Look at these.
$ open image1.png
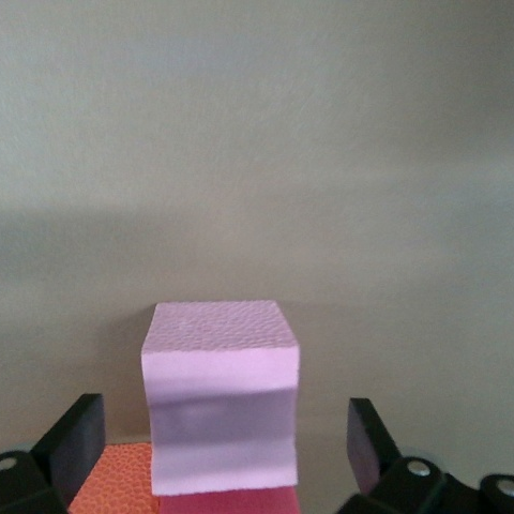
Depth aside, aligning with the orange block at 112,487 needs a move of 5.6cm to the left and 4.6cm down.
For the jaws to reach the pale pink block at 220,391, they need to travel 0.2cm to the left, 1.3cm up and 0.5cm back.
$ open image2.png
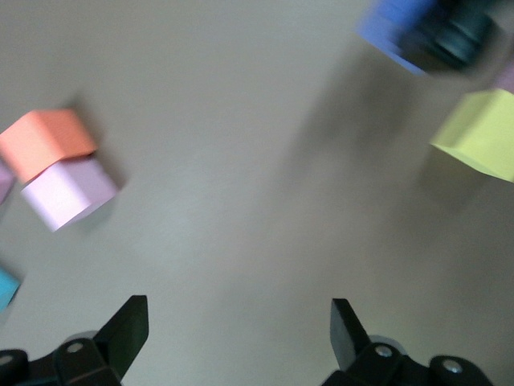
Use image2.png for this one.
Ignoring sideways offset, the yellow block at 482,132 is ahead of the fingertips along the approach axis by 11.9cm.
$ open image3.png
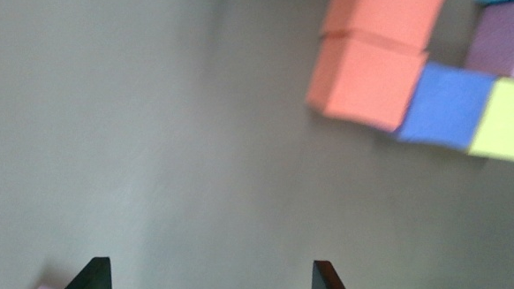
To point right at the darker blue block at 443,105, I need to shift 17.5cm to the right and 8.7cm up.
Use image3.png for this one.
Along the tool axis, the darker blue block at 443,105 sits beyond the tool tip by 11.1cm.
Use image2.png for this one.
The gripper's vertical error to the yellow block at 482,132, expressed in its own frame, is 10.8cm up.
